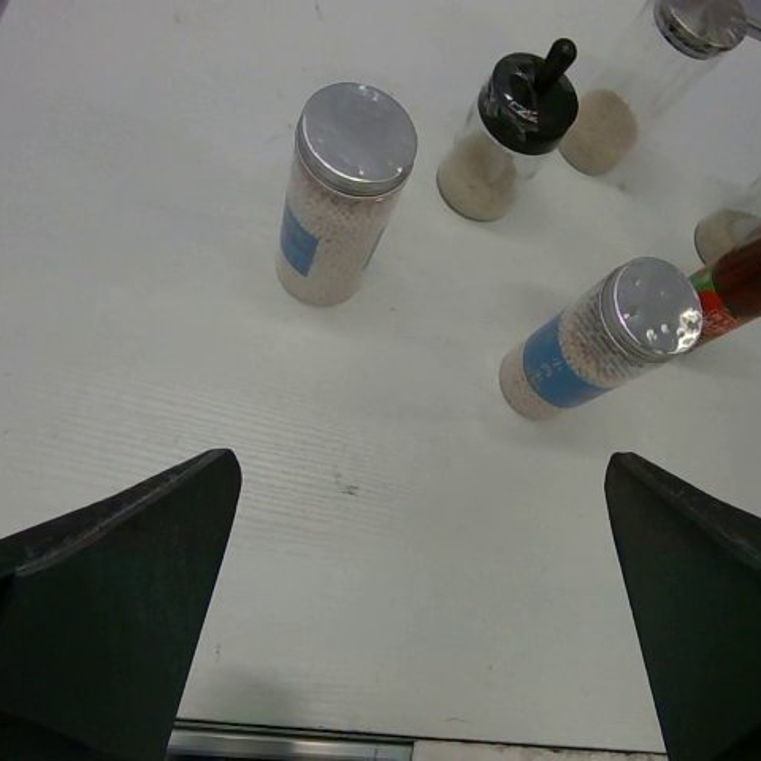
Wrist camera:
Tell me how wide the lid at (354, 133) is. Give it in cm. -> 5.4 centimetres
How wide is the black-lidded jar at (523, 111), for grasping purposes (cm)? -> 5.7 centimetres
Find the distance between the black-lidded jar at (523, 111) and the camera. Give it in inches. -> 14.8 inches
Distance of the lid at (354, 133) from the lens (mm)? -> 287 millimetres
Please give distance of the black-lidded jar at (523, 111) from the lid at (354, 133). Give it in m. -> 0.138 metres
